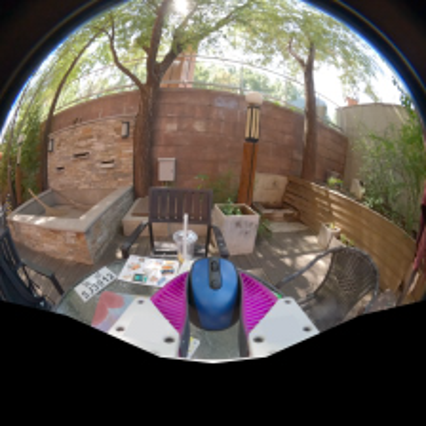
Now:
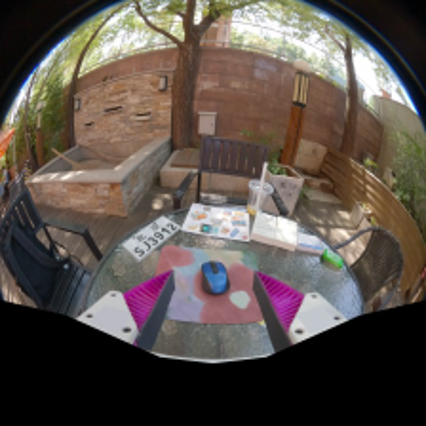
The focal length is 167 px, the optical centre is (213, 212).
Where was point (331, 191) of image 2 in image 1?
[296, 219]
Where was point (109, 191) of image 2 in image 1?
[75, 239]
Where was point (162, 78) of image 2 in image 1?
[124, 125]
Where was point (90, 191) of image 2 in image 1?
[59, 238]
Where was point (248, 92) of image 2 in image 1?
[204, 134]
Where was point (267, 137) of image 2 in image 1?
[226, 178]
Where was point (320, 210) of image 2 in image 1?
[284, 240]
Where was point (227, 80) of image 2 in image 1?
[185, 123]
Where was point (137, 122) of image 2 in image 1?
[102, 170]
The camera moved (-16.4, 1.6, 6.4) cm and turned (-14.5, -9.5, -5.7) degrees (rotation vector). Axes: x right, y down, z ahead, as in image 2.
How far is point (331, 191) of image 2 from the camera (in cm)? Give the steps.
In image 1: (296, 219)
Lens distortion: too large to triangulate
Depth ≈ 271.0 cm
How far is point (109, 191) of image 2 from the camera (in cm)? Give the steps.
In image 1: (75, 239)
Lens distortion: too large to triangulate
Depth ≈ 141.9 cm
